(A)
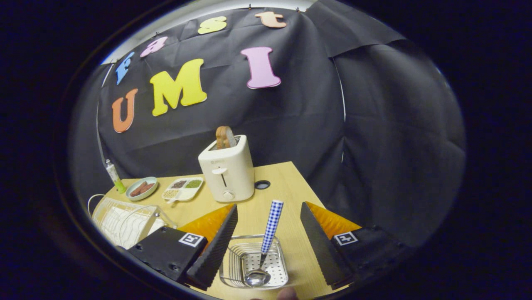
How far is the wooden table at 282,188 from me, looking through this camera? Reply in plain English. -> That's 40.8 centimetres.
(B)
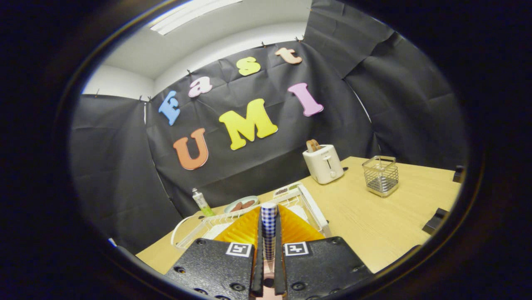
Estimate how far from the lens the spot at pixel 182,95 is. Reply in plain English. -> About 86.0 centimetres from the camera.
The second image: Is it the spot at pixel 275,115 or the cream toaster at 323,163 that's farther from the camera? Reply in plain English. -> The spot at pixel 275,115 is more distant.
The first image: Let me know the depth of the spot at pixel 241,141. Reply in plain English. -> 40.1 centimetres.
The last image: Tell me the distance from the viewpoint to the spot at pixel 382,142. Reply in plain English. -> It's 76.6 centimetres away.
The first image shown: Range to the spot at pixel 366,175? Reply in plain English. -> It's 55.7 centimetres away.
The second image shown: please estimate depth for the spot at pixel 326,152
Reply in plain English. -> Somewhere near 52.7 centimetres.
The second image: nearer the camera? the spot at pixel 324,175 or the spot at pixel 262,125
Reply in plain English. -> Closer: the spot at pixel 324,175
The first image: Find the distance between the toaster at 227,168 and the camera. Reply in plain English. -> About 31.4 centimetres from the camera.
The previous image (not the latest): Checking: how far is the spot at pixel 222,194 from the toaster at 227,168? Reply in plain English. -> About 8.8 centimetres apart.
